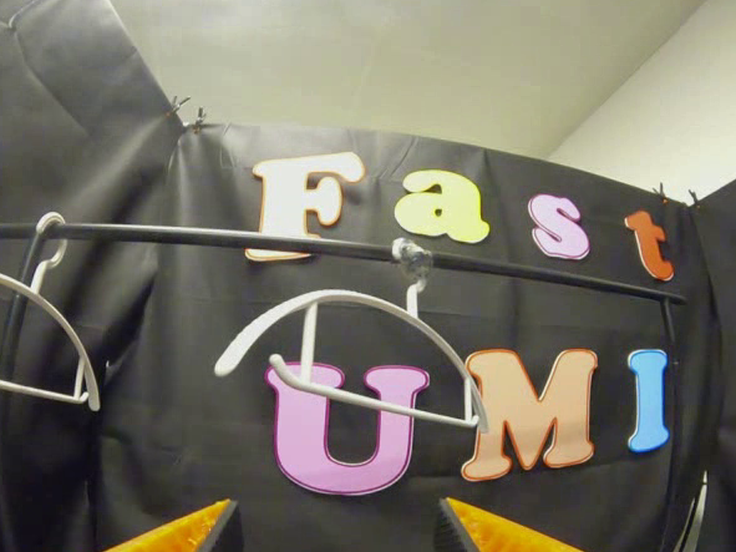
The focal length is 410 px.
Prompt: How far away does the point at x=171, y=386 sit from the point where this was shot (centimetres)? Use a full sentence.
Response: Looking through the camera, the point at x=171, y=386 is about 65.4 cm away.

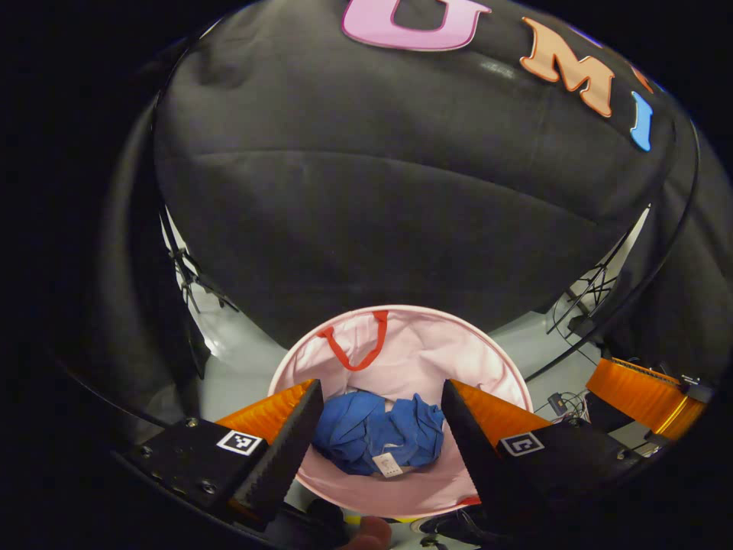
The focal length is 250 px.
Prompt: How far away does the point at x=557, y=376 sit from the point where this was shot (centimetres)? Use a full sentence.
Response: Looking through the camera, the point at x=557, y=376 is about 73.9 cm away.

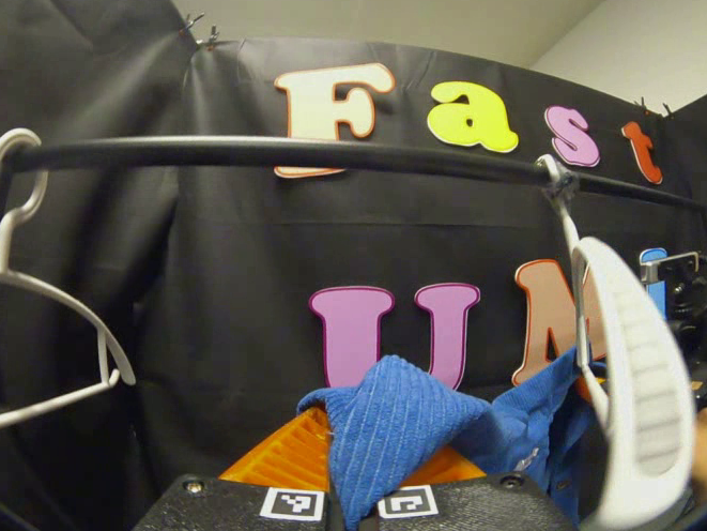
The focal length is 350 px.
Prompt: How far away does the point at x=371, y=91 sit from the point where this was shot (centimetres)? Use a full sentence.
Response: Looking through the camera, the point at x=371, y=91 is about 65.1 cm away.

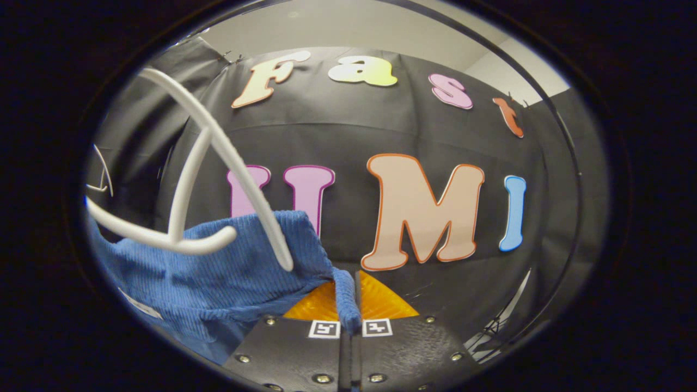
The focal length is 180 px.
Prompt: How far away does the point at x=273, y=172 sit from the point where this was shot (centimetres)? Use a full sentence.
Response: Looking through the camera, the point at x=273, y=172 is about 41.2 cm away.

